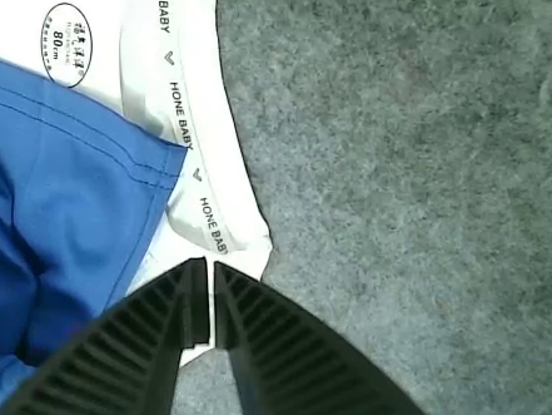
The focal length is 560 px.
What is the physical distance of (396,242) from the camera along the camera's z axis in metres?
0.243

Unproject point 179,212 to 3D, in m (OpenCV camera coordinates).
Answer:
(-0.040, 0.002, 0.231)

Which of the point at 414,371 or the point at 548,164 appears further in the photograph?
the point at 414,371

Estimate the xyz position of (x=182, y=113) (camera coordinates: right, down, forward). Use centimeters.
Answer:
(-3.8, -3.8, 22.4)

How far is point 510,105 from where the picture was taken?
0.226 m

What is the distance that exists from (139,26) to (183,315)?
0.458ft

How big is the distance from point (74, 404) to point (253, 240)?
158mm

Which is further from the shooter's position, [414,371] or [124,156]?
[414,371]

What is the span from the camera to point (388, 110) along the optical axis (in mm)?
228

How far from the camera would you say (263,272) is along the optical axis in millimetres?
249

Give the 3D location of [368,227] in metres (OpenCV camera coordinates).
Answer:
(0.039, 0.008, 0.242)

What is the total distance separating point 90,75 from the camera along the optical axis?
8.71 inches

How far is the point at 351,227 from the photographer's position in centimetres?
24.2

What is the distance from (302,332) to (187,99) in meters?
0.143

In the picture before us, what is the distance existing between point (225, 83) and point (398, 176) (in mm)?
80

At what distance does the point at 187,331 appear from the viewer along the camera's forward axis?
120 millimetres

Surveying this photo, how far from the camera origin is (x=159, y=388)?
0.096 metres

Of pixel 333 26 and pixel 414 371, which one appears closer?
pixel 333 26

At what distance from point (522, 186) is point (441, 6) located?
0.079 metres

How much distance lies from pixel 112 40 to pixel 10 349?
0.429 feet

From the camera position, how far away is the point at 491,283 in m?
0.246
